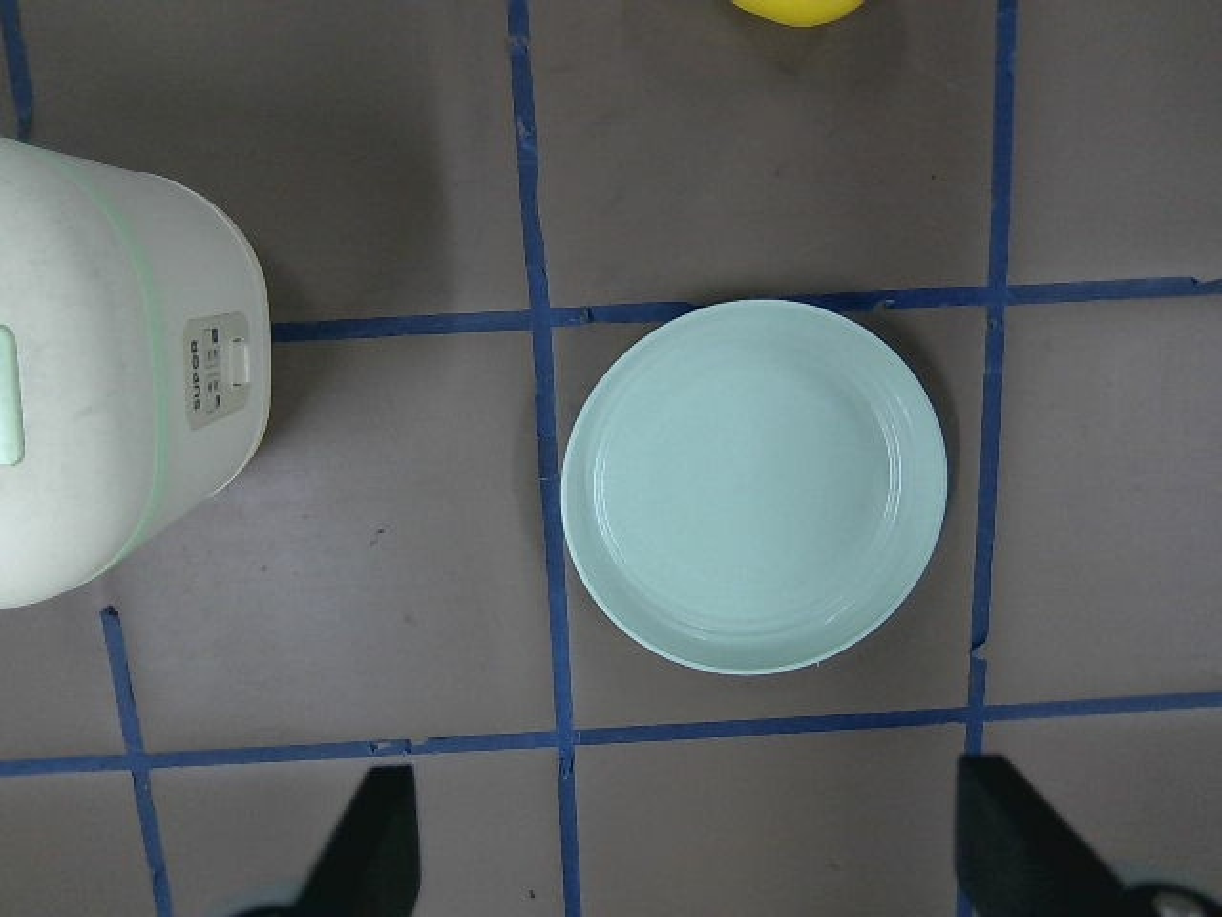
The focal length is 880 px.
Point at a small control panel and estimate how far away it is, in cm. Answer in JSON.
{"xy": [216, 373], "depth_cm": 36.5}
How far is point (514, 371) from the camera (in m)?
0.47
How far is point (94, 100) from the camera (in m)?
0.43
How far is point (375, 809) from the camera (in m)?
0.13
